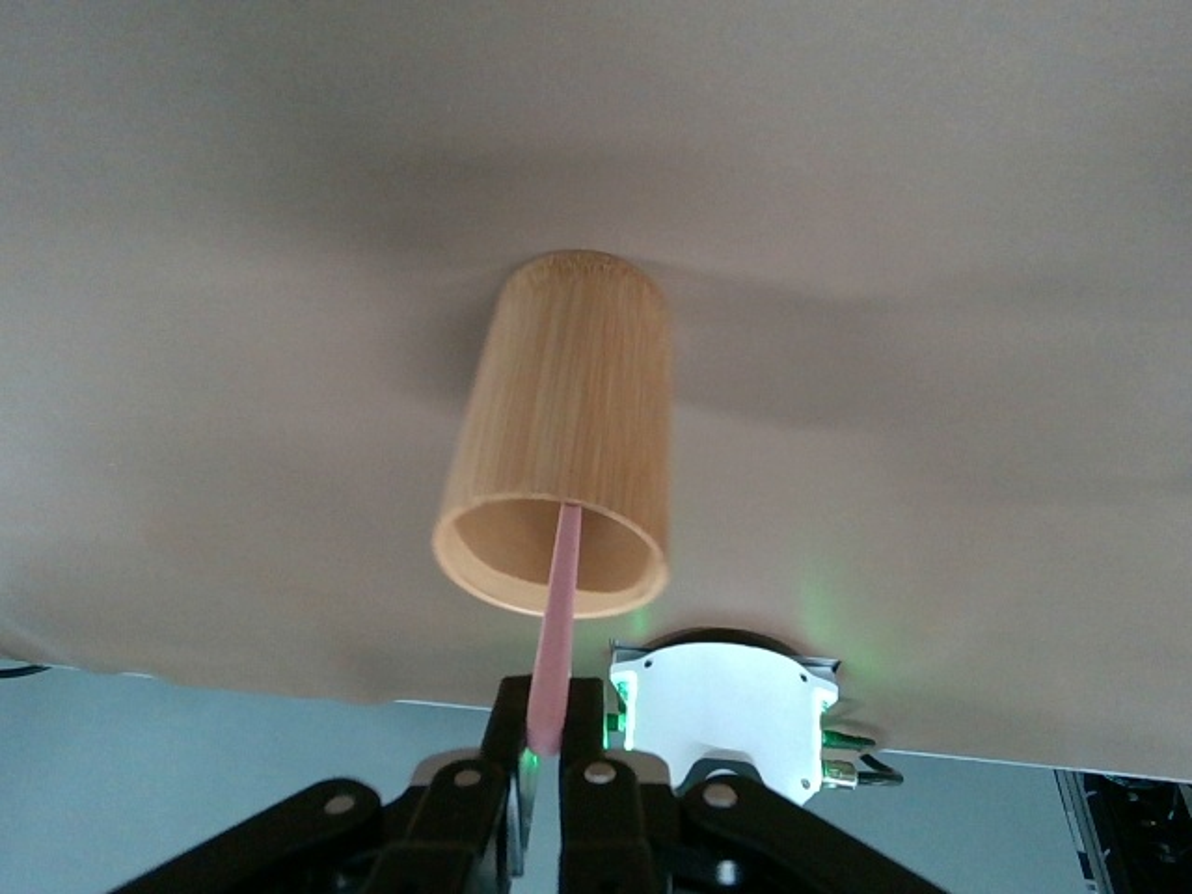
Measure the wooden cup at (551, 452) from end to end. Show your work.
True size ~ 12.5 cm
Endpoints: (550, 561), (554, 253)
Apparent size = sqrt((554 - 550)**2 + (561 - 253)**2) = 308 px
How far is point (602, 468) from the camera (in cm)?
23.1
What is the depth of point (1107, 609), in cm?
46.9
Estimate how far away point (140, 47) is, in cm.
25.1
